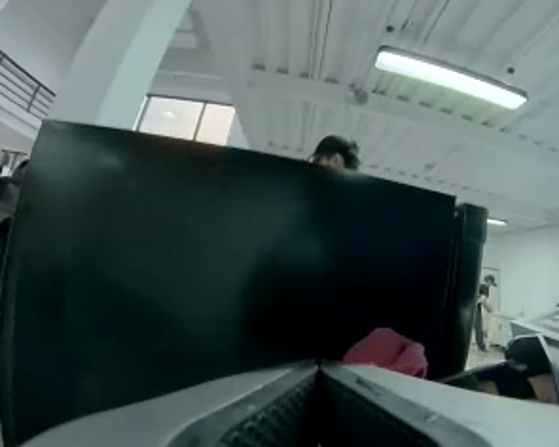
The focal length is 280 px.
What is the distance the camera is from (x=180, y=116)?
6.869 m

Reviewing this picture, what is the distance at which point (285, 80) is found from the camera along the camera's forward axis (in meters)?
2.691

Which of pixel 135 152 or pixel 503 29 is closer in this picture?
pixel 135 152

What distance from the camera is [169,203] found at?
0.652 feet

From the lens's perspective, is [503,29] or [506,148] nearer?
[503,29]

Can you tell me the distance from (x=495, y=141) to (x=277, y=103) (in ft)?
8.370

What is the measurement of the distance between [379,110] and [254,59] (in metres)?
1.333

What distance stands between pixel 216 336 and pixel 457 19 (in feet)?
7.719

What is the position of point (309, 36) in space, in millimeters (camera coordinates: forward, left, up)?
(2133, -224, 1565)

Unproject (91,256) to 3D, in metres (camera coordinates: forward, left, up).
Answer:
(0.194, 0.138, -0.024)

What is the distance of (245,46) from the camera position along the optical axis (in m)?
2.266

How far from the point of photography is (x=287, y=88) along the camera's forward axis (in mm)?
2690

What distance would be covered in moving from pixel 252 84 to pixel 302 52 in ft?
2.028

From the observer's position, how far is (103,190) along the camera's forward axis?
19.9 centimetres

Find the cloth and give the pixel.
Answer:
(387, 355)

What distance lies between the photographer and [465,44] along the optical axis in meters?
1.679

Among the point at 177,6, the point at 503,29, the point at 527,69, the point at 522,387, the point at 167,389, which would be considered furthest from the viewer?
the point at 527,69

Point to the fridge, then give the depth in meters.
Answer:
(211, 275), 0.194 meters

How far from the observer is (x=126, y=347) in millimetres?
188
